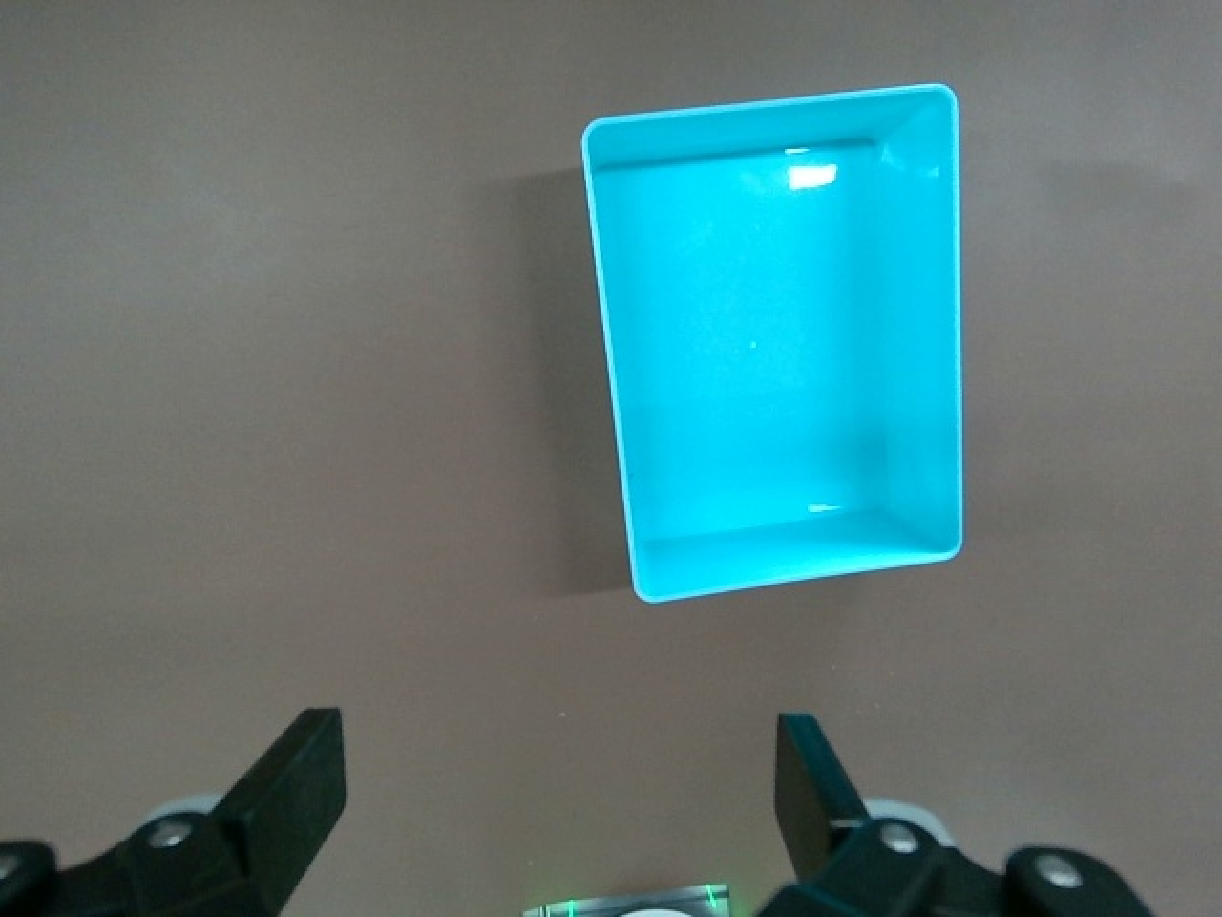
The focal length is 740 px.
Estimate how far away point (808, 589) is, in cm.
63.8
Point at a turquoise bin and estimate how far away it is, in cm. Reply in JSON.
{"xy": [778, 237], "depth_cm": 57.4}
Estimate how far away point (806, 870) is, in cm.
12.5
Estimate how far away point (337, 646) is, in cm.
61.6
